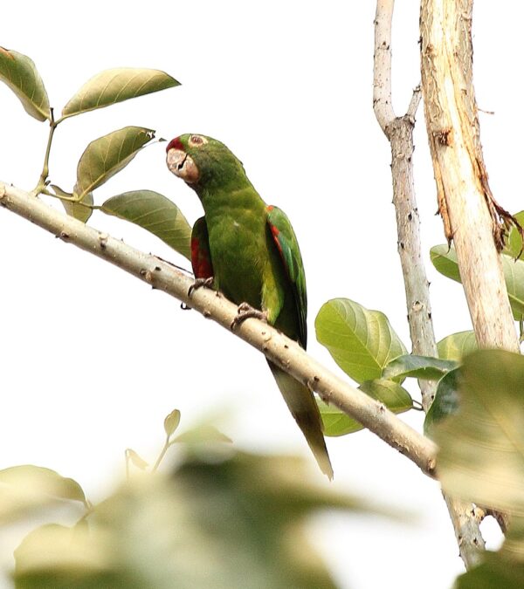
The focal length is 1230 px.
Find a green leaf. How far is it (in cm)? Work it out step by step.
Location: (117, 88)
Endpoints: (64, 106), (168, 74)
Span in the image = √((168 - 64)² + (106 - 74)²) = 109 px
True span ≈ 6.8 cm
Distance = focal length × true span / span in the image = 1230 × 6.8 / 109 = 76.7 cm
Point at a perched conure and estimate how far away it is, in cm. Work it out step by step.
Location: (248, 260)
Endpoints: (193, 134), (332, 475)
Span in the image = √((332 - 193)² + (475 - 134)²) = 368 px
True span ≈ 32.4 cm
Distance = focal length × true span / span in the image = 1230 × 32.4 / 368 = 108.3 cm
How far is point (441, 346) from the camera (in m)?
0.867
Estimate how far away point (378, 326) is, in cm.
85.1
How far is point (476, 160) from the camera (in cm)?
78.9
